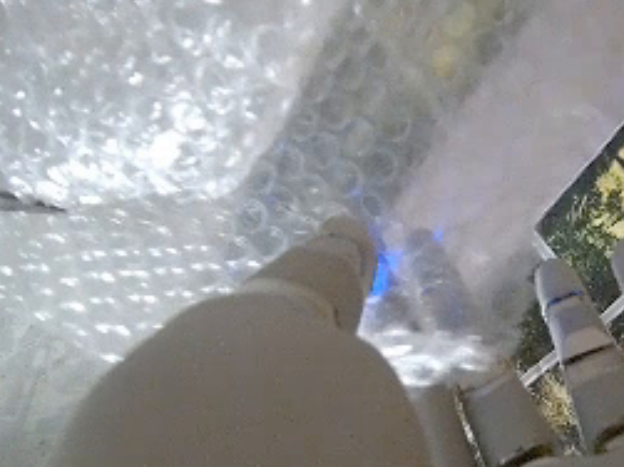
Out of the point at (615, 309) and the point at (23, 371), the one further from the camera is the point at (23, 371).
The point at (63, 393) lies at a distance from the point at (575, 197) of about 1.125 m.
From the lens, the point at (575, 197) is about 0.505 m away.
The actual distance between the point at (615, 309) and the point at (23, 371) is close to 1.090 m.
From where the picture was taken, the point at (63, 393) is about 1.259 m away.
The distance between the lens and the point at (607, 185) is 0.480 m.
